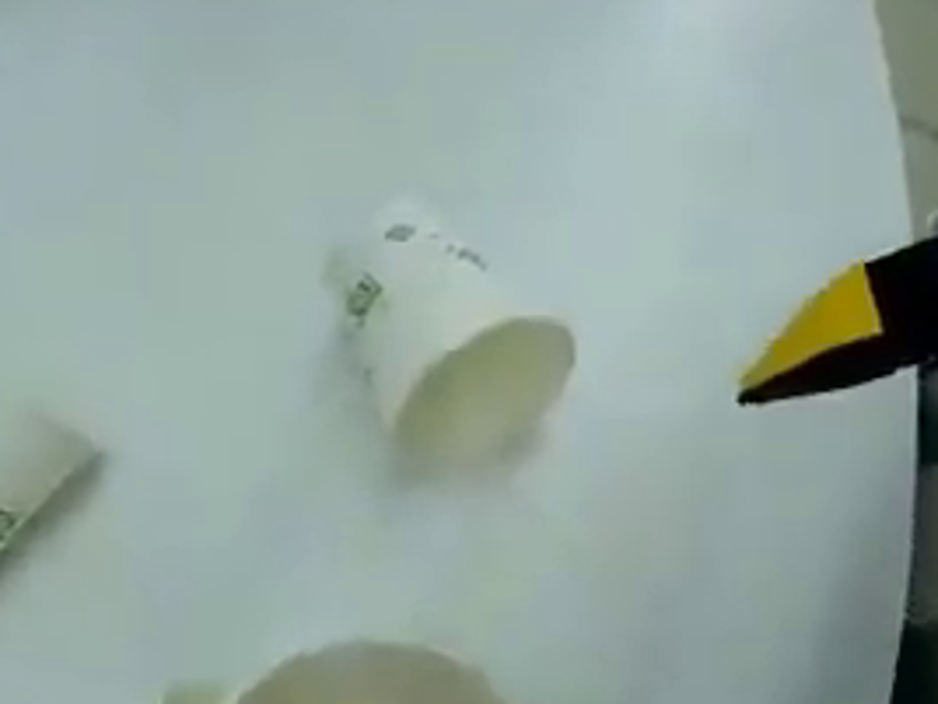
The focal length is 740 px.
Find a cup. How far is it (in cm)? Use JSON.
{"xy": [467, 366], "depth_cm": 24.1}
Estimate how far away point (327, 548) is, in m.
0.270
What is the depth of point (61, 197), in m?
0.340
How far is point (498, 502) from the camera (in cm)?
27.8
